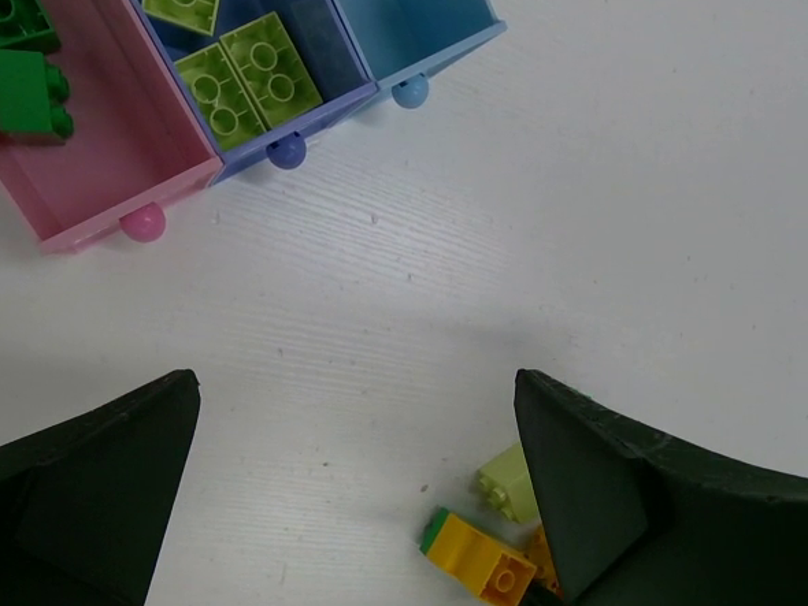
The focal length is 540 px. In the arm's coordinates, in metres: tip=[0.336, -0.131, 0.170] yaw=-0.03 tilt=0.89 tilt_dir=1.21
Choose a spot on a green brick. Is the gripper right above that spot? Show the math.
Green brick: at (264, 56)
Spot straight below the gripper: (255, 336)
Gap right in the image ~ 0.002 m
Gap up in the image ~ 0.141 m
Image right, in the arm's axes = (cos(yaw), sin(yaw)) = (cos(-0.03), sin(-0.03)) = (1.000, -0.030)
Image up, in the arm's axes = (-sin(yaw), cos(yaw)) = (0.030, 1.000)
Move = gap right * image right + gap up * image up = 0.002 * (1.000, -0.030) + 0.141 * (0.030, 1.000) = (0.006, 0.141) m
New position = tip + move = (0.336, -0.131) + (0.006, 0.141) = (0.342, 0.010) m
Distance to move = sqrt(0.006**2 + 0.141**2) = 0.141 m
Lined up (within 0.02 m)? 0.141 >= 0.02, so no
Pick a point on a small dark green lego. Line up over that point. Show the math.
Small dark green lego: at (30, 86)
Spot straight below the gripper: (255, 336)
Gap right in the image ~ -0.096 m
Gap up in the image ~ 0.109 m
Image right, in the arm's axes = (cos(yaw), sin(yaw)) = (cos(-0.03), sin(-0.03)) = (1.000, -0.030)
Image up, in the arm's axes = (-sin(yaw), cos(yaw)) = (0.030, 1.000)
Move = gap right * image right + gap up * image up = -0.096 * (1.000, -0.030) + 0.109 * (0.030, 1.000) = (-0.093, 0.112) m
New position = tip + move = (0.336, -0.131) + (-0.093, 0.112) = (0.243, -0.019) m
Distance to move = sqrt((-0.093)**2 + 0.112**2) = 0.146 m
Lined up before moving (within 0.02 m)? 0.146 >= 0.02, so no
